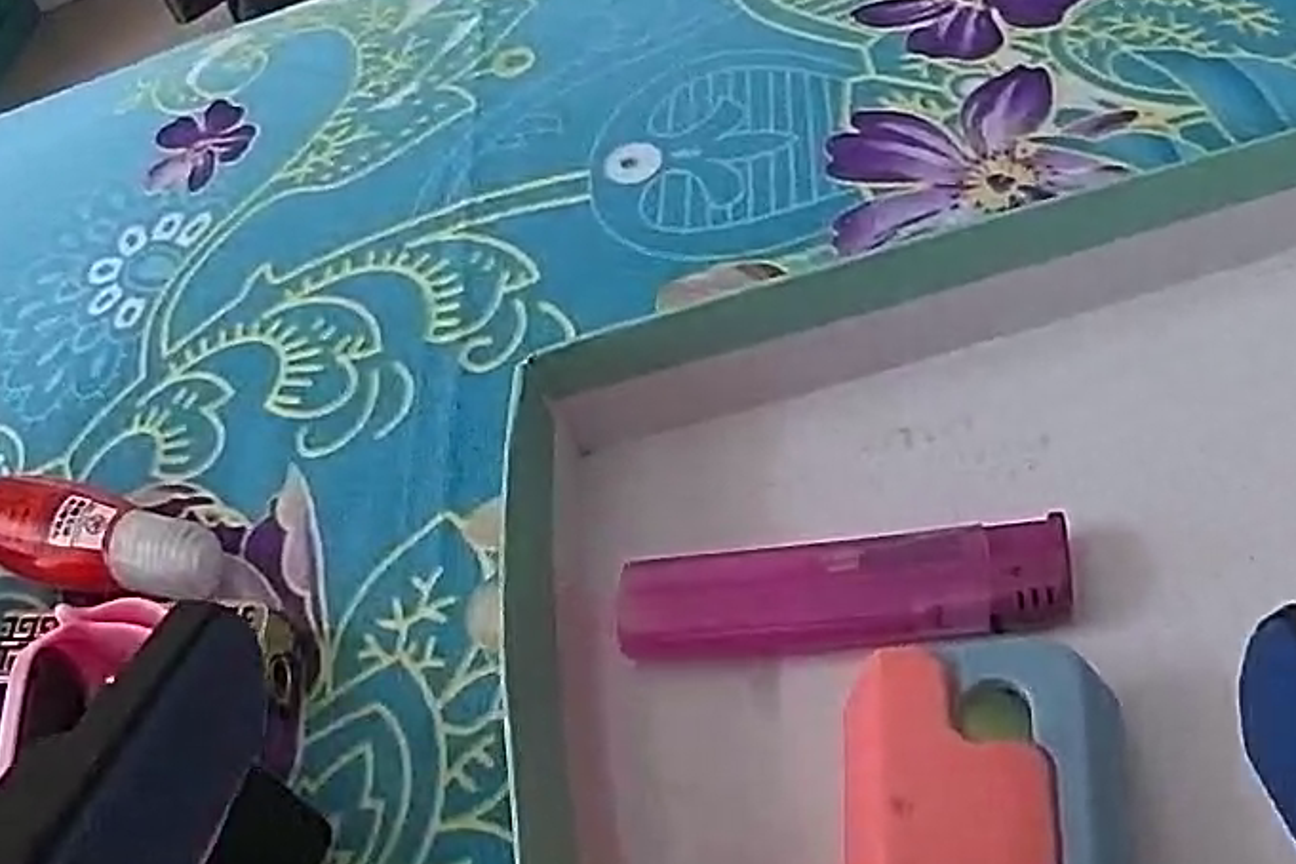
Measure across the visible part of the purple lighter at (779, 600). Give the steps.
Real size ~ 8.0 cm
Opposite edges: (617, 619), (1069, 568)
Size in pixels = sqrt((1069 - 617)**2 + (619 - 568)**2) = 455 px
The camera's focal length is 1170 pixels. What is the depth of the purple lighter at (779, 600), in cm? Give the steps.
Depth = focal length * real size / size in pixels = 1170 * 8.0 / 455 = 20.6 cm
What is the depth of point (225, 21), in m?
1.39
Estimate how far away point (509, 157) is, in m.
0.32
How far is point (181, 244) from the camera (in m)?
0.32
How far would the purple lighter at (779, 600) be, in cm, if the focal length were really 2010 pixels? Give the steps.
Depth = focal length * real size / size in pixels = 2010 * 8.0 / 455 = 35.3 cm
